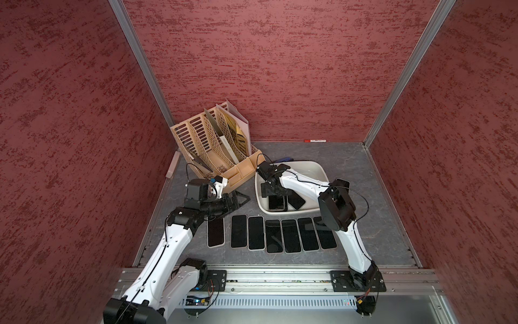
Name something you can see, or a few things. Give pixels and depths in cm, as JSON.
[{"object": "phone in grey case", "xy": [306, 236], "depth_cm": 84.5}, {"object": "dark phone under stack", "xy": [279, 202], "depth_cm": 94.1}, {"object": "black phone without case", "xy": [294, 201], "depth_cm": 97.1}, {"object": "phone in pale blue case", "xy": [290, 236], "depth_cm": 85.5}, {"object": "gold patterned folder", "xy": [240, 122], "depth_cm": 90.2}, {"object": "black notebook in organizer", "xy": [197, 158], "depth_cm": 112.4}]
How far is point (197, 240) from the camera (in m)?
0.86
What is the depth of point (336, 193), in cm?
60.9
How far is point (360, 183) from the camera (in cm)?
105.0
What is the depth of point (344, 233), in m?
0.59
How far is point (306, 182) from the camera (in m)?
0.63
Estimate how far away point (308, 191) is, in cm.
61.8
